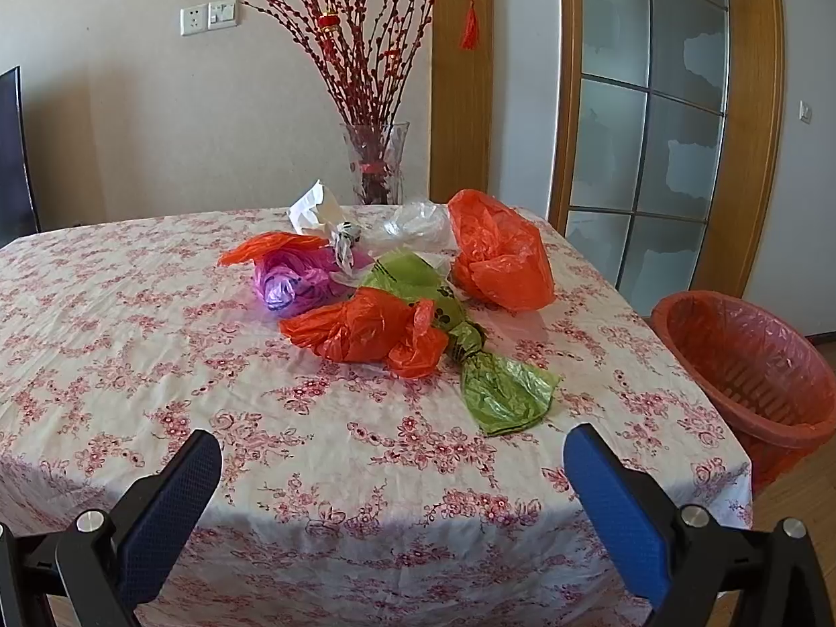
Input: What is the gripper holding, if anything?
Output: Nothing; it is empty
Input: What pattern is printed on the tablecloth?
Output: Red and pink flowers on white
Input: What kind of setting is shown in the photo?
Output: It is an indoor room in a home, with a cloth-covered table in the middle.
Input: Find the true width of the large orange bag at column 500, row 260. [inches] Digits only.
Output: 3.3
